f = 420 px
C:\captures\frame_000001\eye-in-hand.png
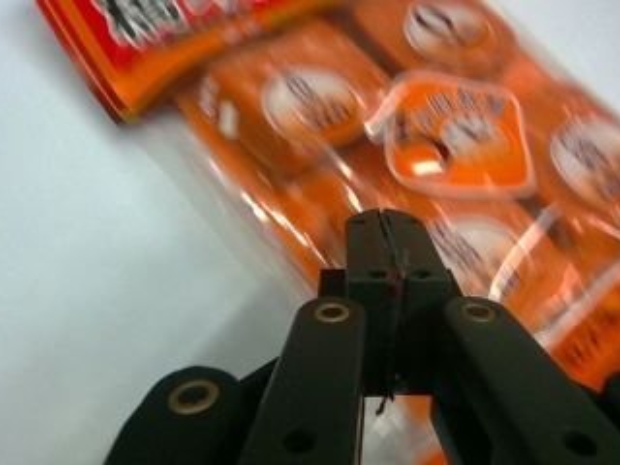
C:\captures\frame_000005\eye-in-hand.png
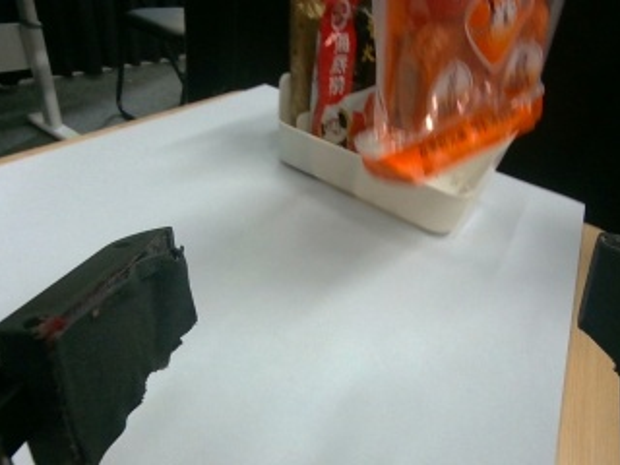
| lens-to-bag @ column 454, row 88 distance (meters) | 0.242 |
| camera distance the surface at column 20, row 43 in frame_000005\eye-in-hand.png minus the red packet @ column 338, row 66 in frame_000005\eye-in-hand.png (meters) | 1.146 |
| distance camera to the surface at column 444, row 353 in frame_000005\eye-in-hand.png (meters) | 0.292 |
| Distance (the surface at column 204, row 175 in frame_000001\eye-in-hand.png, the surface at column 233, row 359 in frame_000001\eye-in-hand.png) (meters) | 0.068 |
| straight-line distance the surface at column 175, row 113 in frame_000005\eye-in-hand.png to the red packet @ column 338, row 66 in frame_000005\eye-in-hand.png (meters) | 0.246 |
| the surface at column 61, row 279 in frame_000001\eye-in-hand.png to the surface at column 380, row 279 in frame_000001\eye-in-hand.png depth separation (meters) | 0.061 |
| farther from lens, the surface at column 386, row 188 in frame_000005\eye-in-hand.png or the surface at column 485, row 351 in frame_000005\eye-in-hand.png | surface at column 386, row 188 in frame_000005\eye-in-hand.png |
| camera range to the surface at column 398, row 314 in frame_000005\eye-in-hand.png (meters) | 0.316 |
